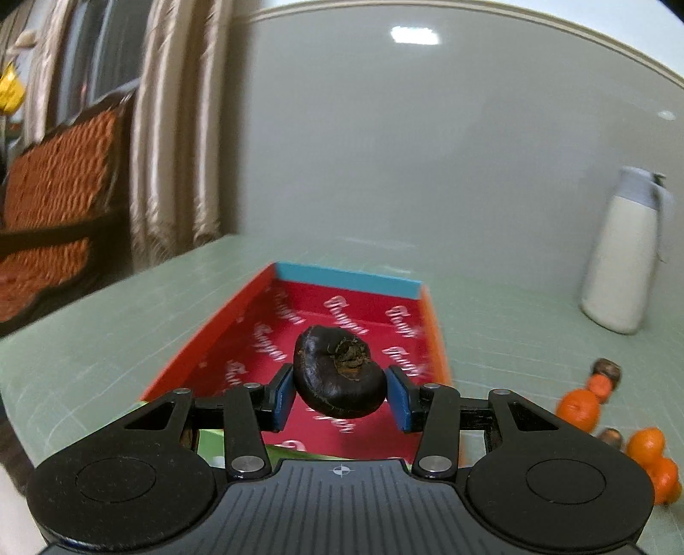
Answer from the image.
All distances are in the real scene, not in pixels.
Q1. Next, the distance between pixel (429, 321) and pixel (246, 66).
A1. Approx. 67.7 cm.

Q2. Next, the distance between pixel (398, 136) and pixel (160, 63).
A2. Approx. 51.5 cm.

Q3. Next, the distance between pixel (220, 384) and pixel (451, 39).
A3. Approx. 63.7 cm.

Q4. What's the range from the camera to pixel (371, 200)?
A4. Approx. 58.1 cm.

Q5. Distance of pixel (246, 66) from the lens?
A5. Approx. 56.1 cm.

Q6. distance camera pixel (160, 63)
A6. Approx. 45.0 cm.

